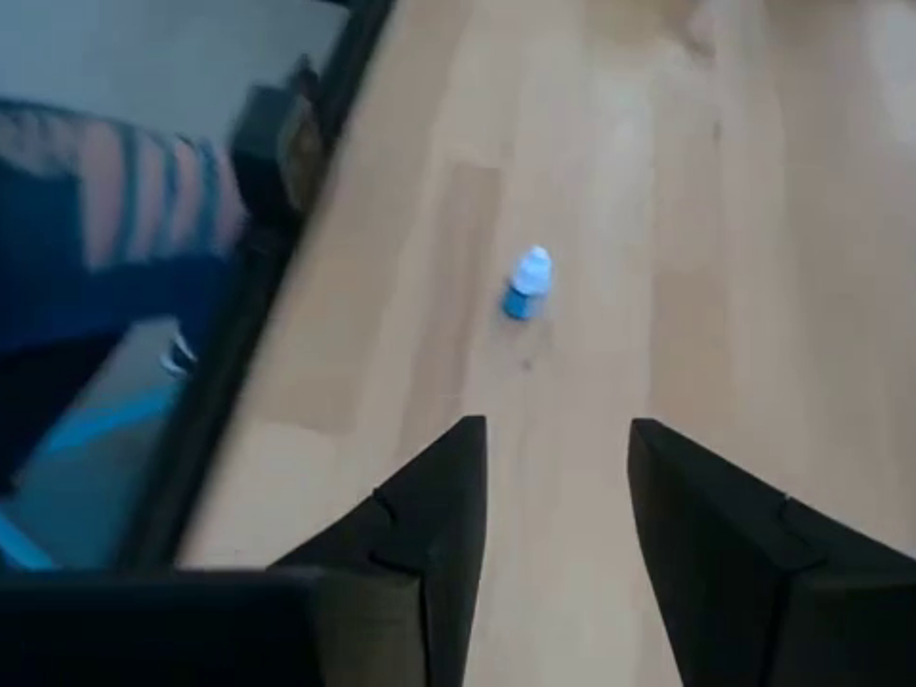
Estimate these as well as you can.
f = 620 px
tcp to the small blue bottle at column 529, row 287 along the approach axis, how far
19.4 centimeters ahead.
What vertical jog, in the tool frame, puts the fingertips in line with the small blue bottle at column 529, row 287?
The gripper should go 2.6 centimeters down.
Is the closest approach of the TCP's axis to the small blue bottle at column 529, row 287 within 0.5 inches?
no
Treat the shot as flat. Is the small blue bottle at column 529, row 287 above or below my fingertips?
In the shot, the small blue bottle at column 529, row 287 is above the fingertips.
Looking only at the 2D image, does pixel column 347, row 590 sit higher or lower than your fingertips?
Pixel column 347, row 590 is lower in the 2D image.
